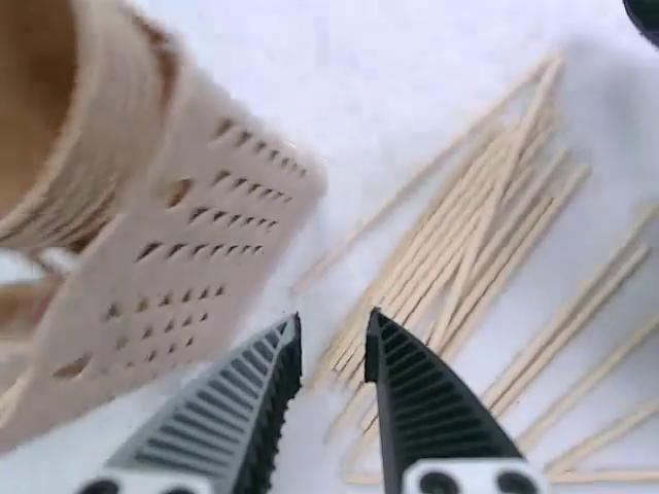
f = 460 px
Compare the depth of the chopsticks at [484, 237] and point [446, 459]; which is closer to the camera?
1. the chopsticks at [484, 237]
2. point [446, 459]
2
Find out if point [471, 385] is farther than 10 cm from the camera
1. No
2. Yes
2
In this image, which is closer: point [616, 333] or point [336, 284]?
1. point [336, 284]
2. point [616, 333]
2
